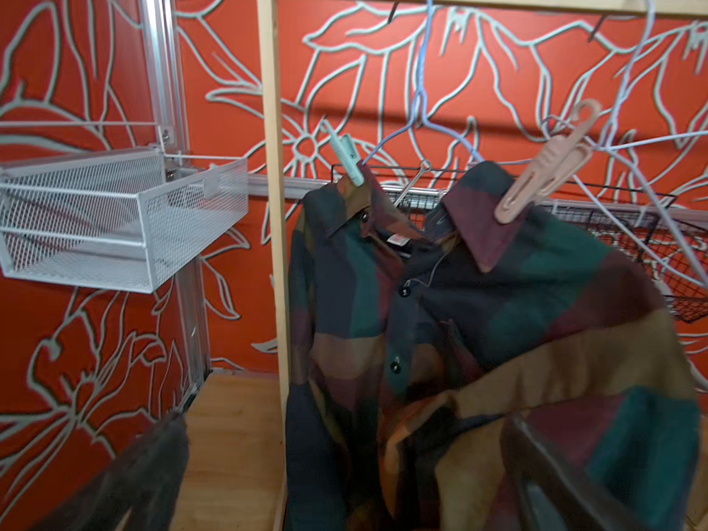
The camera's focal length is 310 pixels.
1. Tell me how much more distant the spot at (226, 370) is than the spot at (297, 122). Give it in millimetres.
184 millimeters
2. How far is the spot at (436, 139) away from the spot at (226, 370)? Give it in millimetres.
620 millimeters
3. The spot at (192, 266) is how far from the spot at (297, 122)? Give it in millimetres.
328 millimeters
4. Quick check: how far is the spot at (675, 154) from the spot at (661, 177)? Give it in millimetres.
36 millimeters
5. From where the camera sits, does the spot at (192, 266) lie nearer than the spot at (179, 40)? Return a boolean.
false
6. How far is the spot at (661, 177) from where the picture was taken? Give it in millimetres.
526 millimeters
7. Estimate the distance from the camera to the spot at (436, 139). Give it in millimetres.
510 millimeters
